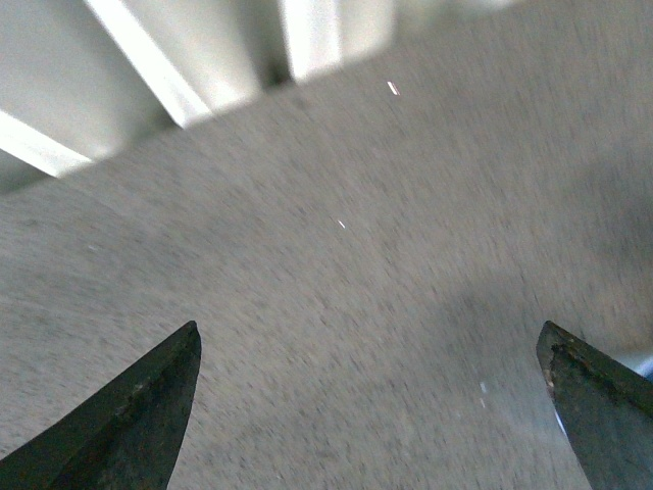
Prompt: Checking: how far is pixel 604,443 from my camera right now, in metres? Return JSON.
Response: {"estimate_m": 0.08}

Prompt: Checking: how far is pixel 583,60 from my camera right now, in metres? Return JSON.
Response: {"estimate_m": 0.35}

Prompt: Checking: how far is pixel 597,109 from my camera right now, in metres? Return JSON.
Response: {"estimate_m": 0.33}

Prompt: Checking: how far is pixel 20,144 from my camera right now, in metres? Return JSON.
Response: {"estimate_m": 0.34}

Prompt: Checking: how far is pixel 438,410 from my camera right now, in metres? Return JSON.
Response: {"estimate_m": 0.29}

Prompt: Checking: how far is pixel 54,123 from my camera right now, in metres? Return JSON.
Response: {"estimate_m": 0.33}

